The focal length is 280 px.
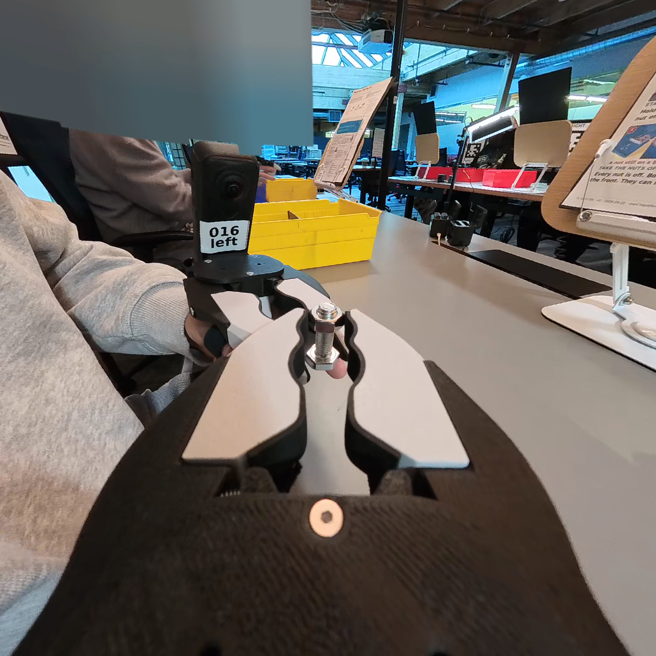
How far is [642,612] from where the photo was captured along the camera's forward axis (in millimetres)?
143

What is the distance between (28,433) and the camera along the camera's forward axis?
18.1 cm

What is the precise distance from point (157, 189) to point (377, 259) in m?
0.726

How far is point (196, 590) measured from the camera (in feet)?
0.137

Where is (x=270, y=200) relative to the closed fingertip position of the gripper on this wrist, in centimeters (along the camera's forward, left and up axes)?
(96.4, 23.0, 50.8)

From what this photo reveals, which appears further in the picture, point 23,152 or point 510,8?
point 510,8

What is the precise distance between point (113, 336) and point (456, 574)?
0.351 m

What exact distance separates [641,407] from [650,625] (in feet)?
0.639

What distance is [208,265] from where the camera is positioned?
0.220 m

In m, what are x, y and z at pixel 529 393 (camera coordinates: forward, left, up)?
(0.276, -0.202, -0.066)

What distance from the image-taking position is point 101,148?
2.491 ft

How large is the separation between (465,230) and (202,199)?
667mm

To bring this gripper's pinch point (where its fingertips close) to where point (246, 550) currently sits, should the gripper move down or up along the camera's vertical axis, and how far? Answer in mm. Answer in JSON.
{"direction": "down", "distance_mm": 44}

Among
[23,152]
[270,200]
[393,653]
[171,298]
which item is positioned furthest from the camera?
[270,200]

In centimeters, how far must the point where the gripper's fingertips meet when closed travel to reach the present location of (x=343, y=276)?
41.0

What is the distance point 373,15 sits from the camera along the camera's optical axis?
15.983ft

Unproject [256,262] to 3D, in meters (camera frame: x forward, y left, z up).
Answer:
(0.236, 0.061, 0.056)

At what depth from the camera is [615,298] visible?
1.311ft

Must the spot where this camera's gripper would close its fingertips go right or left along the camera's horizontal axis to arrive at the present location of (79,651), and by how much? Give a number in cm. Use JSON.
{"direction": "left", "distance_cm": 3.3}

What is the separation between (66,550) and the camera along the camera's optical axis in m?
0.151

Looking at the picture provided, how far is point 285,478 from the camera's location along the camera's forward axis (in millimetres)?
204

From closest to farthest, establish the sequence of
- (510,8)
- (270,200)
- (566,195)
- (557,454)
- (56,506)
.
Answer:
(56,506) → (557,454) → (566,195) → (270,200) → (510,8)

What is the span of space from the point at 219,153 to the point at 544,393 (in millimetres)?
352

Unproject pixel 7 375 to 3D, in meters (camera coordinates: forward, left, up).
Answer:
(0.190, 0.221, -0.033)

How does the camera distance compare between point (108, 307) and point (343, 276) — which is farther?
point (343, 276)

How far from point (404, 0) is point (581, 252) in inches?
61.16

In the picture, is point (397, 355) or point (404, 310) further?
point (404, 310)
